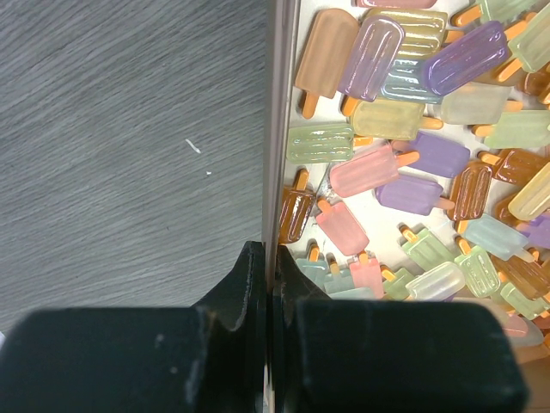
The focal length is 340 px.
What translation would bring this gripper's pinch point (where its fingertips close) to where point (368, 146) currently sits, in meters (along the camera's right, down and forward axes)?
(0.047, -0.047, 0.011)

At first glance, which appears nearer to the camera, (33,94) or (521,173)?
(521,173)

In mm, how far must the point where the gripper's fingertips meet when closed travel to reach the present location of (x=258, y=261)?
34

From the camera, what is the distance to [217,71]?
17.7cm

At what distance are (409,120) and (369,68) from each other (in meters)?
0.03

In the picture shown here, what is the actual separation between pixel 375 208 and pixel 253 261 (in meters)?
0.09

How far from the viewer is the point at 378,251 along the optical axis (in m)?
0.19

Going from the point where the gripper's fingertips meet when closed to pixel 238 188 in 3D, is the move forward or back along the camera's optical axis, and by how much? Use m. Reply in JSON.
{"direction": "forward", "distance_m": 0.055}

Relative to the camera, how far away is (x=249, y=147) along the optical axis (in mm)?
192

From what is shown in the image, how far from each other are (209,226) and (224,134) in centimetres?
6.1

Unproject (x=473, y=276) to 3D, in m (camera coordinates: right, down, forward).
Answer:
(0.109, 0.037, 0.183)

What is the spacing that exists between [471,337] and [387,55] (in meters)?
0.14

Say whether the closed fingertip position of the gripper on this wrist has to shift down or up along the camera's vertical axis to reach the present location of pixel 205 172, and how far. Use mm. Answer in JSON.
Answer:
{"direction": "up", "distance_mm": 40}

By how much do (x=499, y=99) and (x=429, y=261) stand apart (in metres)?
0.09

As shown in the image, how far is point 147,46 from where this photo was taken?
17.6 cm

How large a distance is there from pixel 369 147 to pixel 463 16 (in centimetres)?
6.3

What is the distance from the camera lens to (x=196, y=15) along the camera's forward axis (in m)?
0.17

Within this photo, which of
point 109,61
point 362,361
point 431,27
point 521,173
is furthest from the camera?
point 109,61

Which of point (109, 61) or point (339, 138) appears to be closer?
point (339, 138)

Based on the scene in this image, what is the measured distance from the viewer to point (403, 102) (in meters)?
0.15

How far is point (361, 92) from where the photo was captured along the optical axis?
0.15m

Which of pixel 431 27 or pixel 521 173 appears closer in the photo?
pixel 431 27

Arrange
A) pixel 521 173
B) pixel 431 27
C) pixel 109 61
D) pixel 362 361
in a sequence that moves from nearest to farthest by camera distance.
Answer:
pixel 362 361
pixel 431 27
pixel 521 173
pixel 109 61

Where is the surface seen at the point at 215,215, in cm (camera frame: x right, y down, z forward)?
(-3.8, 0.5, 21.4)

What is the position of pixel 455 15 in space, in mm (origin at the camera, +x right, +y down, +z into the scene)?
(72, -77, 134)

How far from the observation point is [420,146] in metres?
0.16

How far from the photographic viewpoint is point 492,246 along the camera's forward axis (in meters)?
0.18
